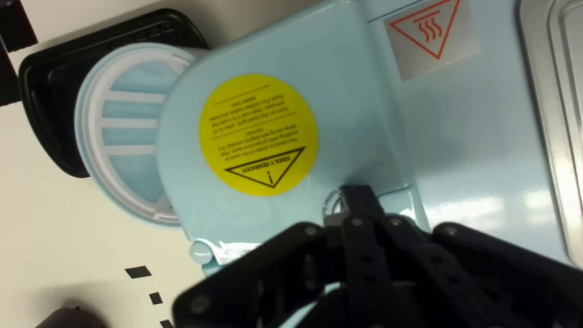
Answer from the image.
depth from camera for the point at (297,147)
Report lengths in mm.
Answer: Approximately 171 millimetres.
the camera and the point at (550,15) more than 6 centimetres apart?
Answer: Yes.
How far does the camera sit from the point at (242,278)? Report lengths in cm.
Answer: Approximately 9.6 centimetres.
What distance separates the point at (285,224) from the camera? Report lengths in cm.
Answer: Approximately 18.6 centimetres.
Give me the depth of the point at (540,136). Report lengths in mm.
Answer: Approximately 154 millimetres.
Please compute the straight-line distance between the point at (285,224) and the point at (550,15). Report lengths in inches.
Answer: Approximately 6.0 inches.
